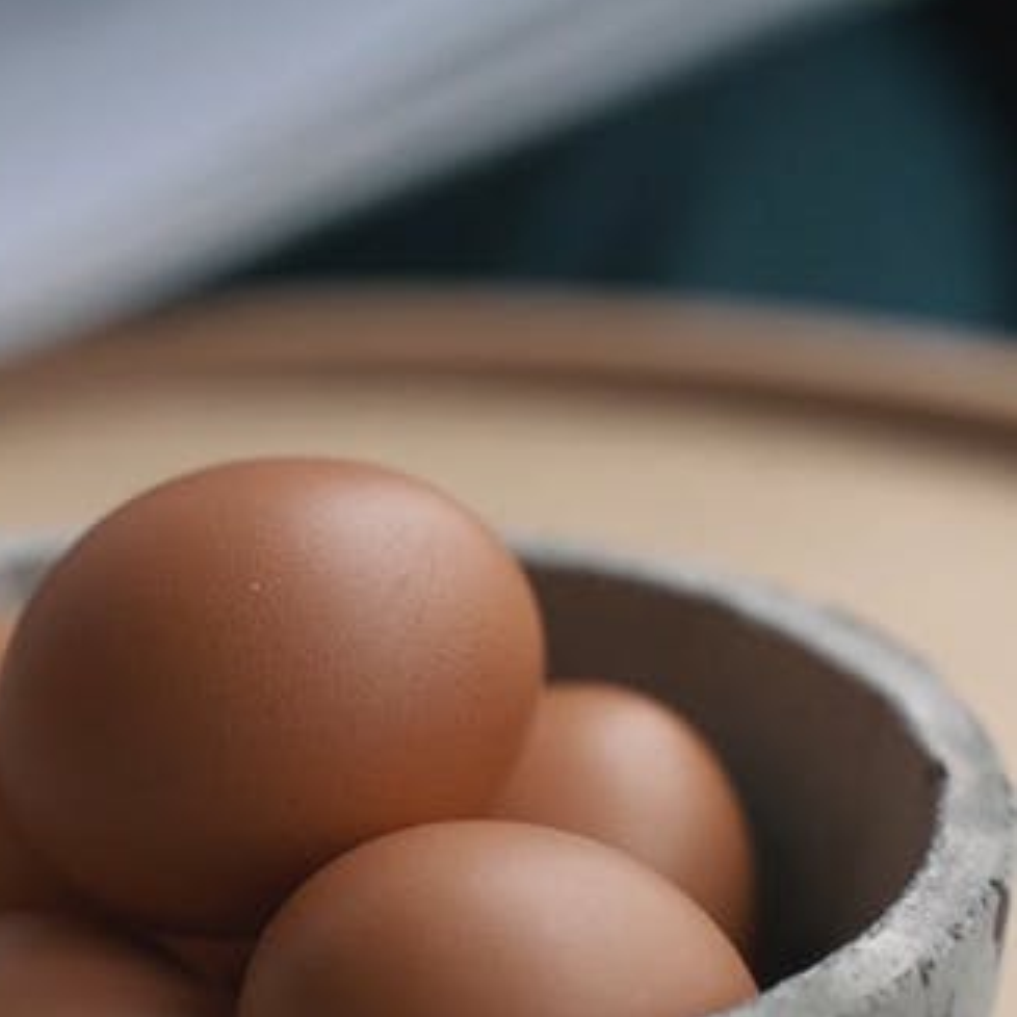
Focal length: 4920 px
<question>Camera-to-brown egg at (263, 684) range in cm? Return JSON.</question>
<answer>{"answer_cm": 43.5}</answer>
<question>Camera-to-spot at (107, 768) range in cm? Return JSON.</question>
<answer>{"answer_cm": 43.4}</answer>
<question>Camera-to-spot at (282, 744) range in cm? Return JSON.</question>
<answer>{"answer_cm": 43.3}</answer>
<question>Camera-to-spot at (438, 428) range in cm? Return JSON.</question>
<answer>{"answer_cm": 72.8}</answer>
